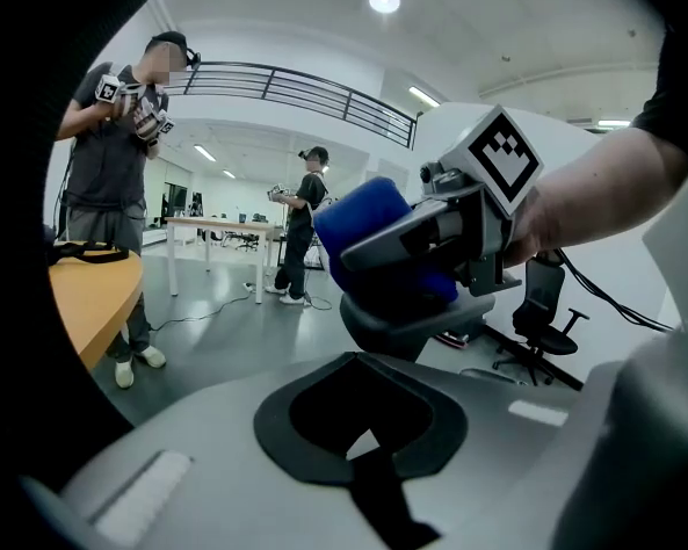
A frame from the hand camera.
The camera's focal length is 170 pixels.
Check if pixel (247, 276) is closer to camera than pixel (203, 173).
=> yes
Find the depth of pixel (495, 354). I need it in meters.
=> 1.31 metres
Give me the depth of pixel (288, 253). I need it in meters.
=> 1.59 metres
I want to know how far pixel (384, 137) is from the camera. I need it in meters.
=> 2.82 metres
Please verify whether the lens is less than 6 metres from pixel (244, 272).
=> yes
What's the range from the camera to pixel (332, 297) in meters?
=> 2.14 metres
